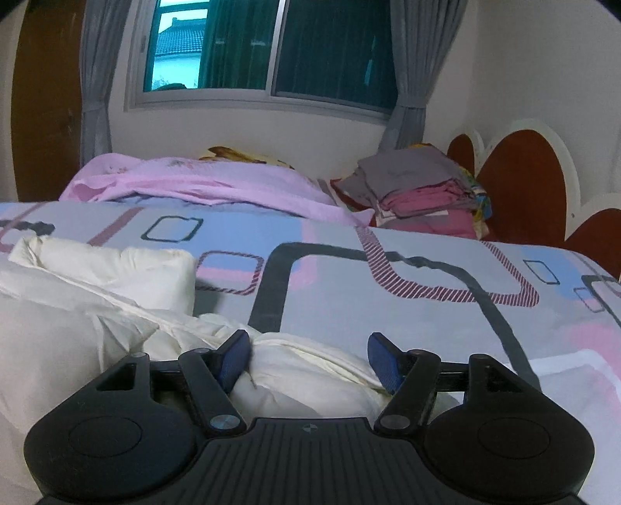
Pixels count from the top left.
Need to know the nearer one: point (348, 320) or point (294, 276).
Point (348, 320).

Find the distance between point (283, 121) and the camera. (in feet)
4.8 feet.

From point (283, 121), how far is point (348, 320) in feet?
5.0 feet.

Tell me if point (434, 79) is beyond 3 feet from the camera. (Y/N)
Y.

For point (446, 375) and point (430, 148), which is farther from the camera?
Point (430, 148).

Say how far point (488, 97) is from point (446, 375). (in feet)
5.9 feet.

distance from camera to point (488, 97) in feet?
3.9 feet.

What's the 3D distance point (434, 79) to point (430, 148) in feet?
1.6 feet.

